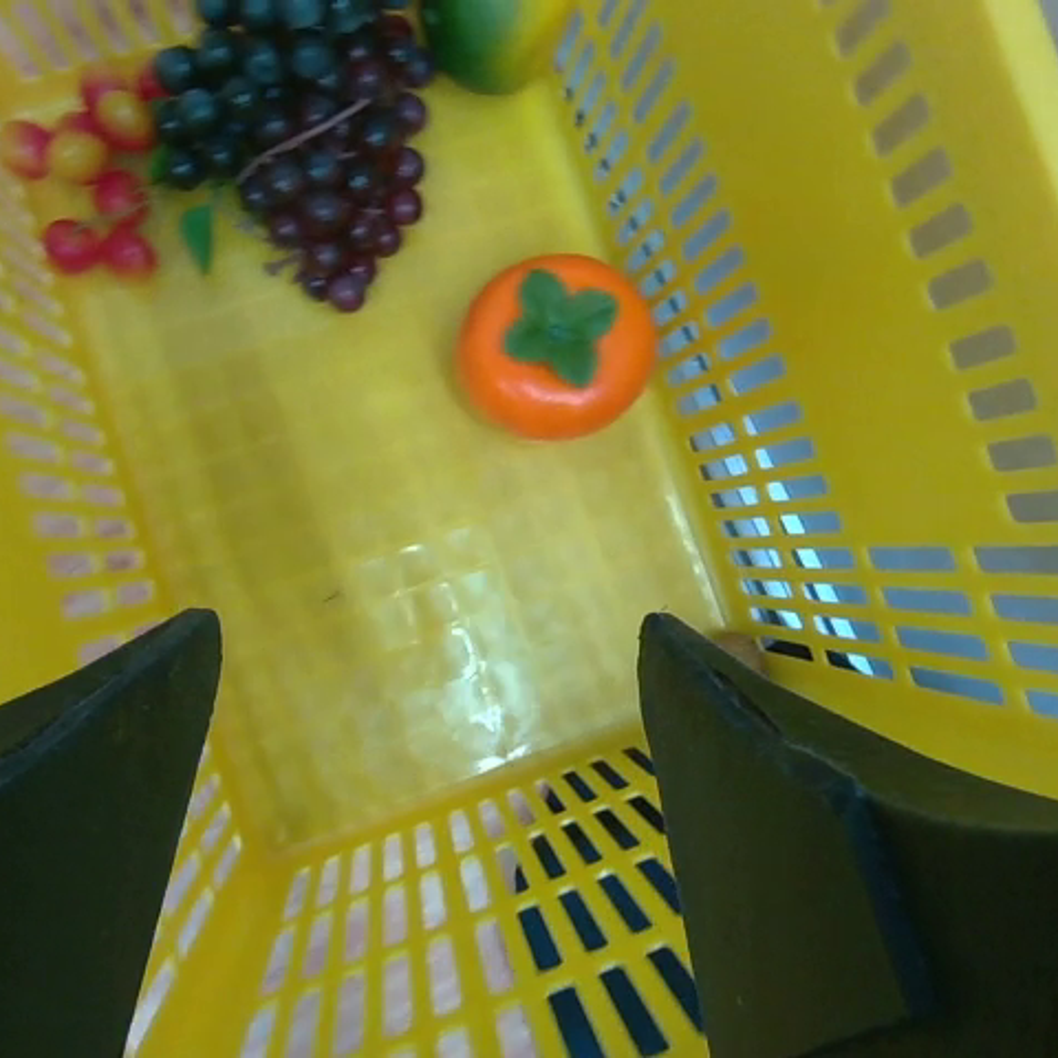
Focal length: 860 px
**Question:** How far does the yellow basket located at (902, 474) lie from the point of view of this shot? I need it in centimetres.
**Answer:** 28.2 centimetres

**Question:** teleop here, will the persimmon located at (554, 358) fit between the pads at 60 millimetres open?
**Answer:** no

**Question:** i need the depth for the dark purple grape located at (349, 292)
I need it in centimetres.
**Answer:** 38.5 centimetres

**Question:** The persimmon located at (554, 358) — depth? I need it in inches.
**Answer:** 14.0 inches

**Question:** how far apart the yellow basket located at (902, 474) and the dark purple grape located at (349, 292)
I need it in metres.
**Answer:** 0.239 metres

